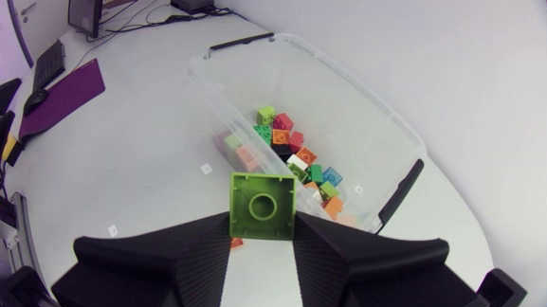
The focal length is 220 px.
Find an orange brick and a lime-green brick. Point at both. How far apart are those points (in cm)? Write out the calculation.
Orange brick: at (280, 134), depth ≈ 39.1 cm
Lime-green brick: at (264, 209), depth ≈ 10.0 cm
Offset in the image plane ≈ 7.6 cm
Depth offset = 39.1 - 10.0 = 29.1 cm
Straight-line distance = √(offset in the image plane² + depth offset²) = √(7.6² + 29.1²) = 30.1 cm
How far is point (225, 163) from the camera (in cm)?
37.1
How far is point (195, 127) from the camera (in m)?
0.41
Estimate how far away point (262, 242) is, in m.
0.31
